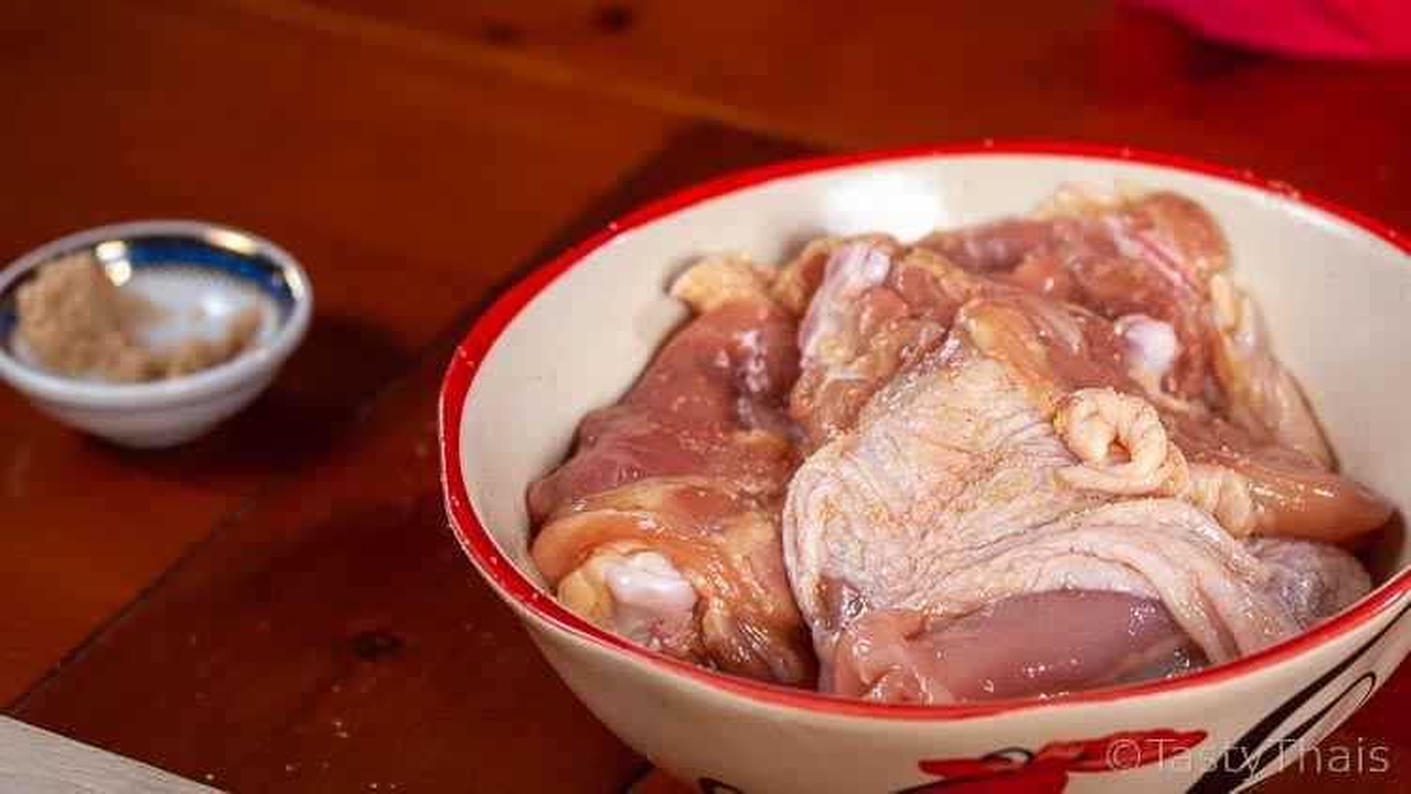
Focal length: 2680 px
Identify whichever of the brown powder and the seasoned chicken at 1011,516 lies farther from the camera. the brown powder
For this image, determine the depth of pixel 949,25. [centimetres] approximately 86.3 cm
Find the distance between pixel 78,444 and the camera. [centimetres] approximately 67.9 cm
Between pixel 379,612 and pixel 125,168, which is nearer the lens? pixel 379,612
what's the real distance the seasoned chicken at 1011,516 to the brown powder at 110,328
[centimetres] approximately 27.9 cm
